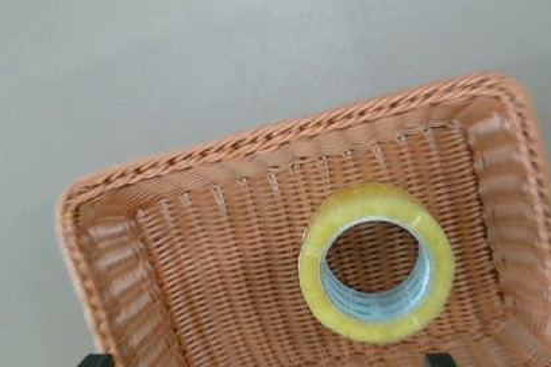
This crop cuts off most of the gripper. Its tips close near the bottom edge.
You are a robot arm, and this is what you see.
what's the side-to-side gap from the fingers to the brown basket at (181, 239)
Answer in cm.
9.0 cm to the left, approximately.

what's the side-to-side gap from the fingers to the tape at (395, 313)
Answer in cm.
7.6 cm to the right, approximately.

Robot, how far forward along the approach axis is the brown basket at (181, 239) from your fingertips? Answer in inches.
Close to 10.3 in.

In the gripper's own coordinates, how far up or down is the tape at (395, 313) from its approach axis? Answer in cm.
Move the gripper 6.3 cm down.

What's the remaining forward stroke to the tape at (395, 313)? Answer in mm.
211 mm along the approach axis.

